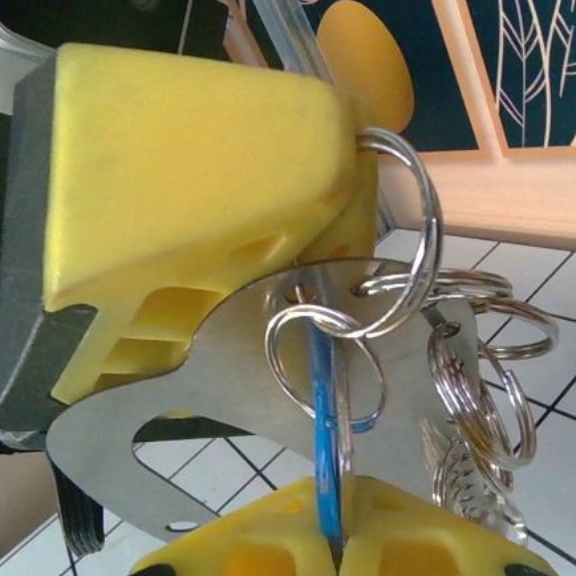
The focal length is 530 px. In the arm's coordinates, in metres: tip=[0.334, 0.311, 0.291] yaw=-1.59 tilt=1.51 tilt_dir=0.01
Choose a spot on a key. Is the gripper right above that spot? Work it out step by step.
Key: pixel (327, 437)
Spot straight below the gripper: (337, 509)
Gap right in the picture: about 0.008 m
Gap up in the picture: about -0.007 m (measured in the arm's xy plane; from this camera angle, the point appears above the landing spot)
Picture right, in the arm's axes = (cos(yaw), sin(yaw)) = (cos(-1.59), sin(-1.59)) = (-0.019, -1.000)
Picture up, in the arm's axes = (-sin(yaw), cos(yaw)) = (1.000, -0.019)
Move = gap right * picture right + gap up * picture up = 0.008 * (-0.019, -1.000) + (-0.007) * (1.000, -0.019) = (-0.007, -0.008) m
Goal = tip + move = (0.334, 0.311) + (-0.007, -0.008) = (0.327, 0.303) m
Length of the move = sqrt((-0.007)^2 + (-0.008)^2) = 0.011 m
Lined up (within 0.02 m)? 0.011 < 0.02, so yes
